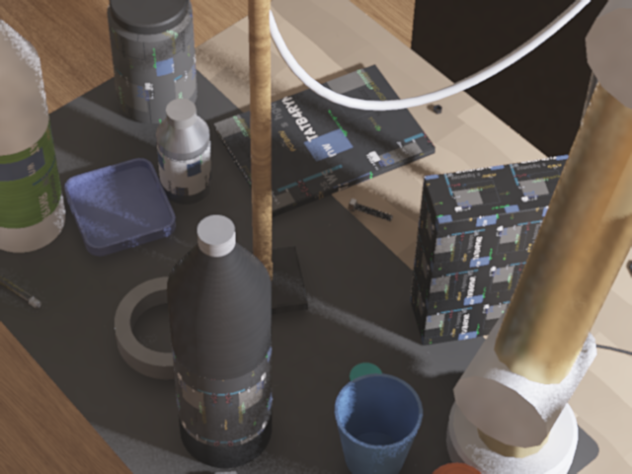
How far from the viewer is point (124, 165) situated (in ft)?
5.748

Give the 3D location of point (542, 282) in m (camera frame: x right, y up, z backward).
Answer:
(0.179, -0.036, -1.303)

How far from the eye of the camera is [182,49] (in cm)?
172.6

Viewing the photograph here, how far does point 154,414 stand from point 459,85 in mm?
430

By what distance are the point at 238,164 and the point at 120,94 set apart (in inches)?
5.91

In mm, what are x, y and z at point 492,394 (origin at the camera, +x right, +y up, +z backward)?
(152, -136, -1425)

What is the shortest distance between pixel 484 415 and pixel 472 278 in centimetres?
15.4

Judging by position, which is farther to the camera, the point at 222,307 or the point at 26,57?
the point at 26,57

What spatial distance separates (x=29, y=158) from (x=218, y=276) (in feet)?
1.099

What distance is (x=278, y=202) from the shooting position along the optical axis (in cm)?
172.6

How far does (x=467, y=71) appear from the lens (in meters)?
2.170

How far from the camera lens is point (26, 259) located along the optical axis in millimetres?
1689

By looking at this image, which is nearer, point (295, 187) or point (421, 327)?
point (421, 327)

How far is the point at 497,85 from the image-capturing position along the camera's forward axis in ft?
7.001

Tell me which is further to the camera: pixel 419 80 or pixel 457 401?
pixel 419 80

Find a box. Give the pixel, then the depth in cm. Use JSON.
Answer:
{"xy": [476, 244], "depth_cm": 151.2}

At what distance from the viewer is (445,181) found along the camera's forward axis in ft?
4.937

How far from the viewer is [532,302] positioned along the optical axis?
1329 mm

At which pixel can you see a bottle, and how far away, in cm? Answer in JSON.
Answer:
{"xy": [221, 348], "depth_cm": 138.3}
